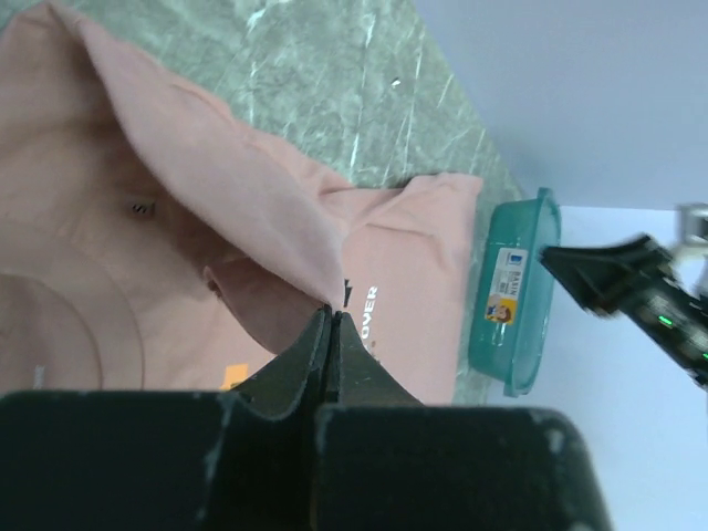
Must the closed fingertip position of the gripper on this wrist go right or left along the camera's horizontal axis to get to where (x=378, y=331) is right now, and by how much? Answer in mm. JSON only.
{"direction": "right", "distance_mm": 35}

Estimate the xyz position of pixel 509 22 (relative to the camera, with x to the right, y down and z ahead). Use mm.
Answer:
(165, -258, 450)

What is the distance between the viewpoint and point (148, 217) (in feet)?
0.786

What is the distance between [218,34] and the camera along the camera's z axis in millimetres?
264

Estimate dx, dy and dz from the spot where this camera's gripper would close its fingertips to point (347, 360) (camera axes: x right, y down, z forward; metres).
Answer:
(0.005, 0.003, -0.052)

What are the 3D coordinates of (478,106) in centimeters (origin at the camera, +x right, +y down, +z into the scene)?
(18.2, -23.4, 62.4)

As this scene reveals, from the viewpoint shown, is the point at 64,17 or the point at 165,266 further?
the point at 165,266

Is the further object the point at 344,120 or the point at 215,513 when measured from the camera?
the point at 344,120

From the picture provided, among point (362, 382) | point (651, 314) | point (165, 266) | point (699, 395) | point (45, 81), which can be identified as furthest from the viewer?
point (699, 395)

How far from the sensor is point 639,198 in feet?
2.644

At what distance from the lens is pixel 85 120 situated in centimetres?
20.6

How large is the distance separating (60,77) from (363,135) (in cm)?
25.7

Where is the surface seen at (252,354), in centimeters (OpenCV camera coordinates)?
(-7.4, 6.4, 32.1)

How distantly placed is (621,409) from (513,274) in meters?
0.360

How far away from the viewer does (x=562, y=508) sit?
0.029 metres

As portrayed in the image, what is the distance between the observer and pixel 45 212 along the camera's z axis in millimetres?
197

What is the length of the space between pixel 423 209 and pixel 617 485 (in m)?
0.671

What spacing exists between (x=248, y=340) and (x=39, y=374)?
0.133 meters

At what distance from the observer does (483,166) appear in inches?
27.36

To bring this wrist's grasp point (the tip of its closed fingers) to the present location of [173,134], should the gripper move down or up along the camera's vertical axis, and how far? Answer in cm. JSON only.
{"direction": "up", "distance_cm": 8.5}

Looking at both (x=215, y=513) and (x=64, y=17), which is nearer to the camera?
(x=215, y=513)

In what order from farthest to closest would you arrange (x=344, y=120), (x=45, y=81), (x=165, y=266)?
(x=344, y=120) > (x=165, y=266) > (x=45, y=81)

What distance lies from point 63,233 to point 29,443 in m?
0.209

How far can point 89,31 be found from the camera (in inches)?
7.58

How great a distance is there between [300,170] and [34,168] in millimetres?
176

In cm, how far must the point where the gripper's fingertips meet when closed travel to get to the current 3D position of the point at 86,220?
14.7

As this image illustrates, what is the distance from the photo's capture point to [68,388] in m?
0.213
